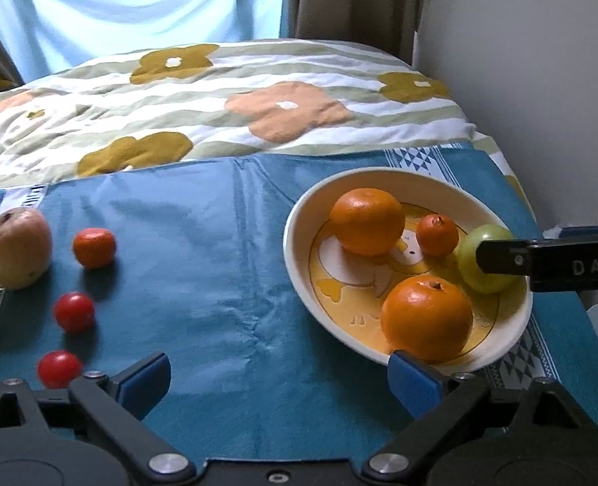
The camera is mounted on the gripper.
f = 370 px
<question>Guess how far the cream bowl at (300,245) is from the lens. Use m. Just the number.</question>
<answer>0.281</answer>
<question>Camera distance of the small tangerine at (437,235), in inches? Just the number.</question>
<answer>11.3</answer>
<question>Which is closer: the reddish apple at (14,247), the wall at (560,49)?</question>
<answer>reddish apple</answer>
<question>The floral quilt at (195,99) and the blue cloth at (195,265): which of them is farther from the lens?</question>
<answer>floral quilt</answer>
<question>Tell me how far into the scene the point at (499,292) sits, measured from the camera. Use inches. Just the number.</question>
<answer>10.7</answer>
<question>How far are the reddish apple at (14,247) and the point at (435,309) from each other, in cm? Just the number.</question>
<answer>30.7</answer>
